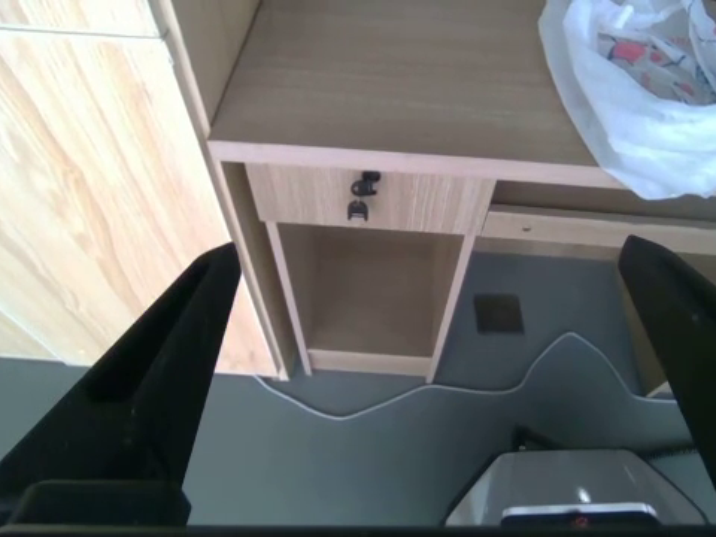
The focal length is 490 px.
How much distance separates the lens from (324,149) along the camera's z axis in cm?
53.8

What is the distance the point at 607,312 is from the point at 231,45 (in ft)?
3.560

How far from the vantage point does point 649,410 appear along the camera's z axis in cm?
108.8

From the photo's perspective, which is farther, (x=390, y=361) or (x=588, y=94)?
(x=390, y=361)

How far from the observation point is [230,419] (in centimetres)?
109.7

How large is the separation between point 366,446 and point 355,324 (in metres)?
0.264

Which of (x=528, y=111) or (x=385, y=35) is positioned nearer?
(x=528, y=111)

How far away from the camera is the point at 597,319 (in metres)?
1.224

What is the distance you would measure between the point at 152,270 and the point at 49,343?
43.0 cm

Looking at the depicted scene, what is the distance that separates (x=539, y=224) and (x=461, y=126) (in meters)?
0.169

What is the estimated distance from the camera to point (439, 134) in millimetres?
551

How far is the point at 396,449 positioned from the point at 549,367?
16.43 inches

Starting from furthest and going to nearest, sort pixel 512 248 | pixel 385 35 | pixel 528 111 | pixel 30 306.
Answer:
pixel 512 248, pixel 30 306, pixel 385 35, pixel 528 111

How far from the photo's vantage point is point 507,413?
3.575ft

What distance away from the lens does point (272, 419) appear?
3.592 ft

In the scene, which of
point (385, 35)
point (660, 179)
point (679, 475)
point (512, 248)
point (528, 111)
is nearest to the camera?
point (660, 179)

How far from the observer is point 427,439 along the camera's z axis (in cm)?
106.3

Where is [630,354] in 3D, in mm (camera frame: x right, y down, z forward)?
(663, 210, 1167)

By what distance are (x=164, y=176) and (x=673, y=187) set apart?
55.7cm

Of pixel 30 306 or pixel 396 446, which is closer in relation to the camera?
pixel 30 306

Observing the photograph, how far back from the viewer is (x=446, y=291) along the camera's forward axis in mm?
864

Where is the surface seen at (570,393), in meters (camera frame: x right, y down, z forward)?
(0.491, 0.289, 1.115)

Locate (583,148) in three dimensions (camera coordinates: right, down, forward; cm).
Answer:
(25.2, -13.4, 54.1)
